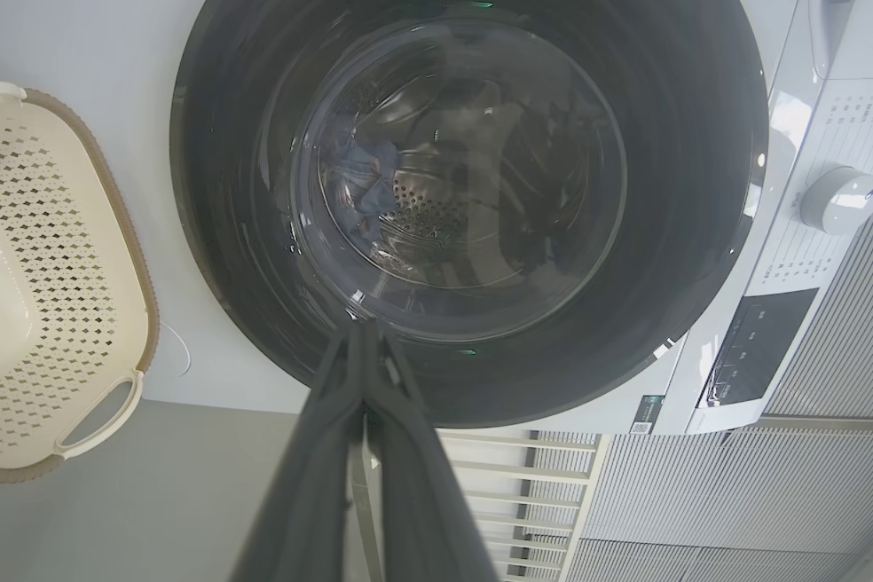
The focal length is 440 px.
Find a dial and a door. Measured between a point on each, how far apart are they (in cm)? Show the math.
Dial: pixel (837, 201), depth ≈ 32.2 cm
Door: pixel (234, 208), depth ≈ 37.5 cm
Difference in the image plane ≈ 48.2 cm
Depth difference = 37.5 - 32.2 = 5.3 cm
Straight-line distance = √(difference in the image plane² + depth difference²) = √(48.2² + 5.3²) = 48.5 cm
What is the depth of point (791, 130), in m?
0.312
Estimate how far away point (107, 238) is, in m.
0.440
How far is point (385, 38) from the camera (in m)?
0.335
